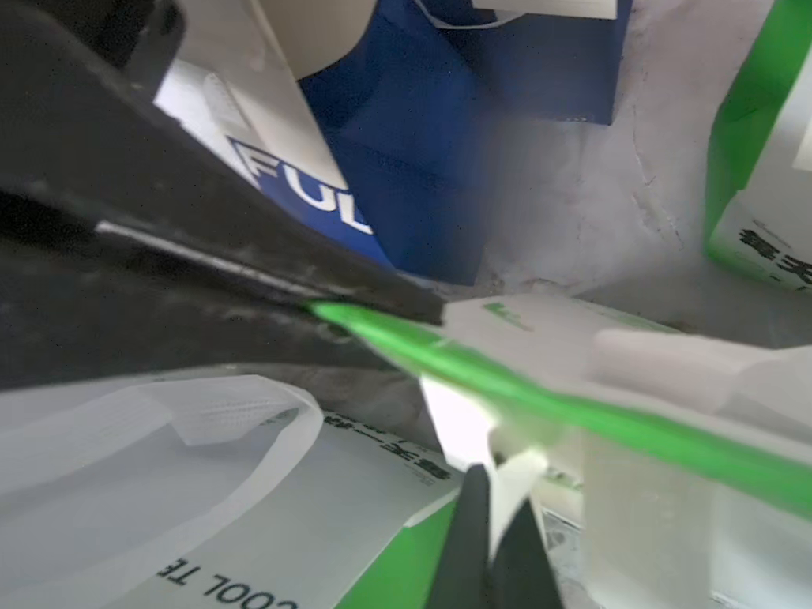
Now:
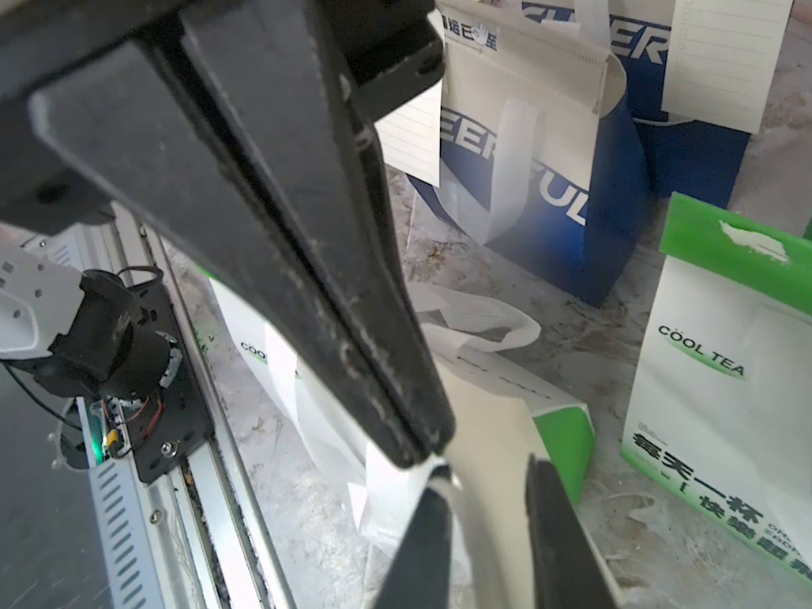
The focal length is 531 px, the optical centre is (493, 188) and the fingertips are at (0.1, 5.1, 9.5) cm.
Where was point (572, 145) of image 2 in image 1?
[283, 117]
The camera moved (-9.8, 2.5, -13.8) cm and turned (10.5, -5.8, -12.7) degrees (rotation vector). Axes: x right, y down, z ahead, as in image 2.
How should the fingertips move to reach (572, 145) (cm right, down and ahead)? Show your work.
Match in image 1: (283, 117)
Lens distortion: small
Corrected for the turn = (283, 117) rotated by (-10.5, 5.8, 12.7) degrees = (354, 178)
Disparity in x = 354 - 572 = -218 px
Pixels from centre = 354 - 493 = -139 px
Depth = (focal length × move right - pixels from centre × move ahead) / disparity = (531 × (-9.8) - (-139) × (-13.8)) / (-218) = (-5203.8 - 1918.2) / (-218) = -7122 / (-218) = 32.7 cm
Right of the camera ≈ 4.9 cm
Down from the camera ≈ -2.5 cm
Offset = (right, down, depth) - fingertips = (4.9, -2.5, 32.7) - (0.1, 5.1, 9.5) = (4.8, -7.6, 23.2) cm
Between the fingers? no
